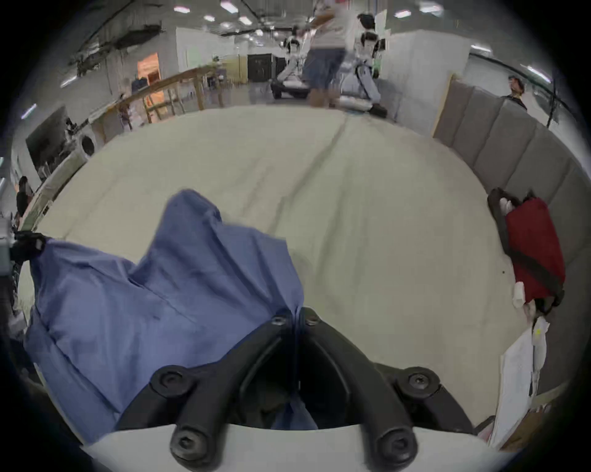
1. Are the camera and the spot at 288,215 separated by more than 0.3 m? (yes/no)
no
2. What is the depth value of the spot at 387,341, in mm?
That's 130 mm.
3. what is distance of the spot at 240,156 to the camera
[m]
Roughly 0.30 m from the viewpoint.
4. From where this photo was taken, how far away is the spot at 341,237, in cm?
20 cm.
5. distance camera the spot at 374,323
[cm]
About 14 cm.
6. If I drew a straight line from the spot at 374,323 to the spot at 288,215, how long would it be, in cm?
About 15 cm.
